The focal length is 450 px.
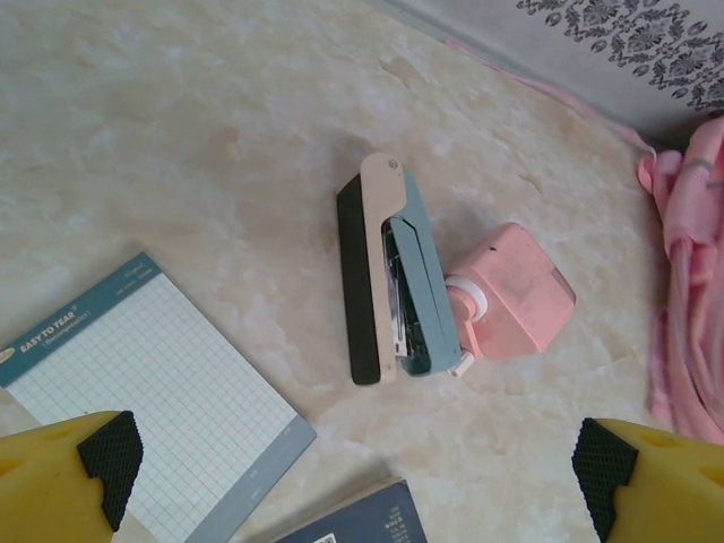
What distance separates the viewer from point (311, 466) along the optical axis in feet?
0.870

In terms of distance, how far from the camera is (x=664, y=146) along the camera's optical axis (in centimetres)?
54.6

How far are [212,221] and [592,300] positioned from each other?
33.0 cm

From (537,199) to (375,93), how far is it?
177 mm

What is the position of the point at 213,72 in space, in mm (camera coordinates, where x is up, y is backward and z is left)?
(145, -317, 101)

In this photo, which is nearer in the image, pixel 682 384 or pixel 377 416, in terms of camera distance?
pixel 377 416

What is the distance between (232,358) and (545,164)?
34.4 centimetres

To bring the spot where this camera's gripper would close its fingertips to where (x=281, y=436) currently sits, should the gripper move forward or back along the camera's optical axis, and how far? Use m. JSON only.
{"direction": "forward", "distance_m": 0.158}

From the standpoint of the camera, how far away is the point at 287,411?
10.11 inches

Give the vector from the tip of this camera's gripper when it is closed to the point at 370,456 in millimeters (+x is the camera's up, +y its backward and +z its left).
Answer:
(-80, -187, -9)

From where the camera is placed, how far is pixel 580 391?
362mm

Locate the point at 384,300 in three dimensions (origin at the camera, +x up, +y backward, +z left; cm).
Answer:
(-1.5, -27.1, -1.8)

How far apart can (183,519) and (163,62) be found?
0.286 m

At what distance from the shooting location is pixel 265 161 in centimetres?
31.2

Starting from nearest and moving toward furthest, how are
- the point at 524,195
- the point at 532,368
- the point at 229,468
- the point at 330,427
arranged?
the point at 229,468
the point at 330,427
the point at 532,368
the point at 524,195

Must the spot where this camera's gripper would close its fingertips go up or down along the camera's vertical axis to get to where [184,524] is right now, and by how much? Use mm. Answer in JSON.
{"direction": "down", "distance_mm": 91}

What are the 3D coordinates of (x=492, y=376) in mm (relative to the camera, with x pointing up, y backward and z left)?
(-76, -333, -104)

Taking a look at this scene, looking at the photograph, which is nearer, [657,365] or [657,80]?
[657,365]

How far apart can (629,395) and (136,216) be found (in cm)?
41.2

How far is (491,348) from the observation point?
32.1 centimetres

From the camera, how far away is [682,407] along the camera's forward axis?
379 millimetres

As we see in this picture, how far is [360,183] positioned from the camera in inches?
11.40

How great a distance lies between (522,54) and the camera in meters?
0.456

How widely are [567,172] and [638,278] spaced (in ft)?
0.411

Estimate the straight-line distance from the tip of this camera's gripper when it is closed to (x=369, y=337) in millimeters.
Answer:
177

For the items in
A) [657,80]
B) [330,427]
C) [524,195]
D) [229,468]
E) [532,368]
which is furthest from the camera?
[657,80]
